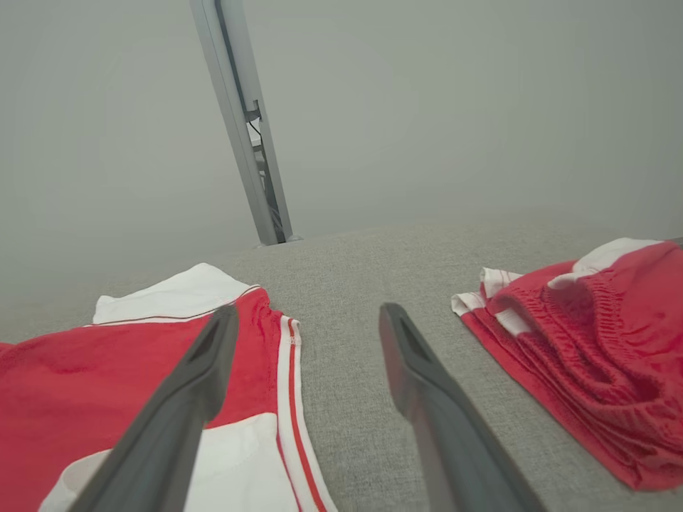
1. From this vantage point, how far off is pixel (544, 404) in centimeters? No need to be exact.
19
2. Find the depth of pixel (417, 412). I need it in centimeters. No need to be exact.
8
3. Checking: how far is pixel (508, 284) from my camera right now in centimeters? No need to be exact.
24
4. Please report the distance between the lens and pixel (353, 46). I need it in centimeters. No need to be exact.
50
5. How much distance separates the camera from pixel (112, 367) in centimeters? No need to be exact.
24
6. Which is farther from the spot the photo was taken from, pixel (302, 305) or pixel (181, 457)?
pixel (302, 305)
